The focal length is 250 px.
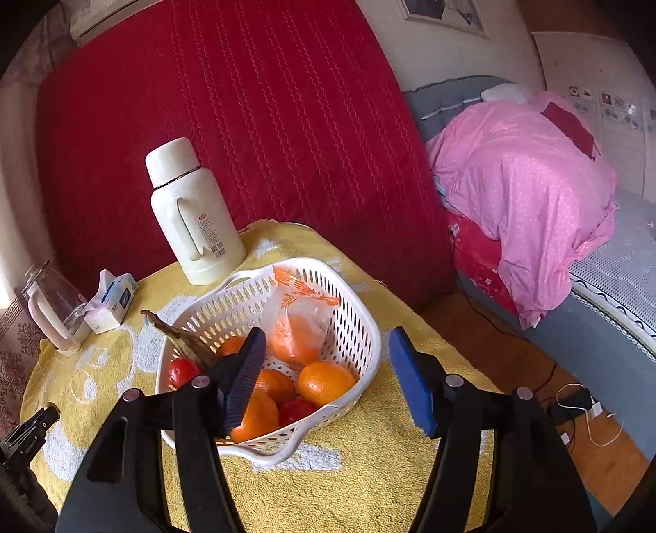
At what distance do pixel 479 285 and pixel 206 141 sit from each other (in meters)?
1.27

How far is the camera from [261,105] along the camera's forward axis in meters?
0.79

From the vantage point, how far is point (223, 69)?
0.70 meters

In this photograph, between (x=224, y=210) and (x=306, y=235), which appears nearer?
(x=224, y=210)

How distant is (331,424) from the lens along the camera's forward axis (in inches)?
6.55

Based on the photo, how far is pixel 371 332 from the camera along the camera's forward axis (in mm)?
146

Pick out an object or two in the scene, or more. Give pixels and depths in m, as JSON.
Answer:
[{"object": "dark banana", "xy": [181, 336], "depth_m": 0.188}, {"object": "white basket", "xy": [357, 328], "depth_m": 0.176}]

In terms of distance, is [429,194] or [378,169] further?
[429,194]

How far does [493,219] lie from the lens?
2.688ft

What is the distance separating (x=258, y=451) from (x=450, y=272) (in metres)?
1.24

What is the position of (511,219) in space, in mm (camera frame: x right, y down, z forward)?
(668, -175, 709)

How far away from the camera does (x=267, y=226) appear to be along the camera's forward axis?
514 mm

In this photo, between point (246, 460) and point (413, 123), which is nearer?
point (246, 460)

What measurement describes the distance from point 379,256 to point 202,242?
0.78 m

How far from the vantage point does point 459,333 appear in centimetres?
96.9

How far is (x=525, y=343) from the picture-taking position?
77.9 centimetres

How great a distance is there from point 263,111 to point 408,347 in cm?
97.3

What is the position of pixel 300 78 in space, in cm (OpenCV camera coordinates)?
(-9.8, -75.3, 79.1)
